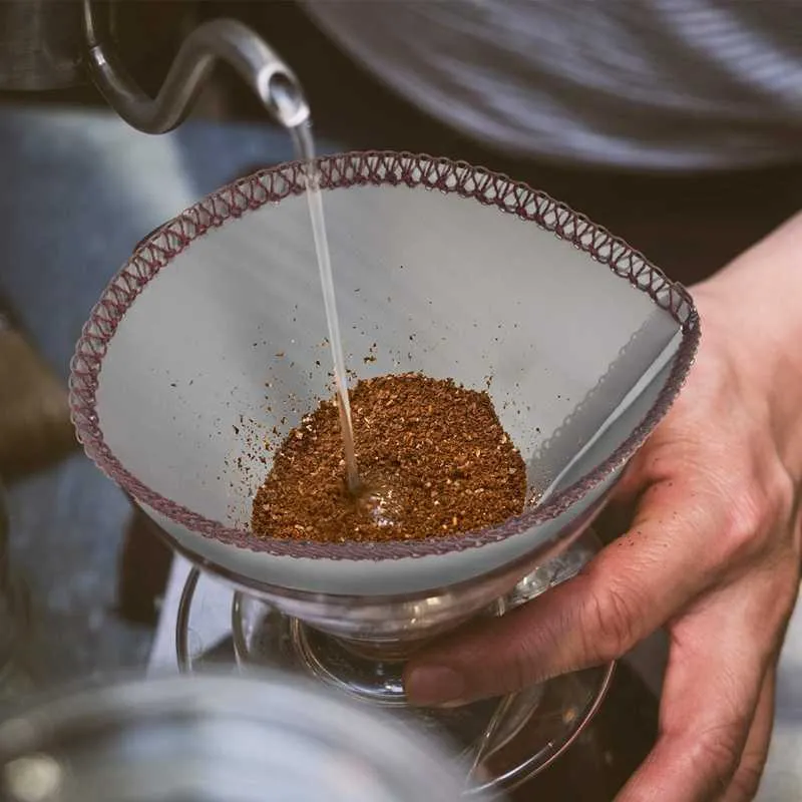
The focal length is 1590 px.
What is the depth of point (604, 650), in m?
0.332
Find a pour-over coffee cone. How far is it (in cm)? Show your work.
Pixel: (397, 309)
Edge pixels: (71, 399), (698, 334)
Span in the image = sqrt((698 - 71)^2 + (399 - 334)^2) = 630 px
True span: about 13.0 cm
Depth = focal length * true span / span in the image = 1590 * 13.0 / 630 = 32.8 cm
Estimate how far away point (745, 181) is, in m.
0.472
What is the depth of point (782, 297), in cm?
40.2
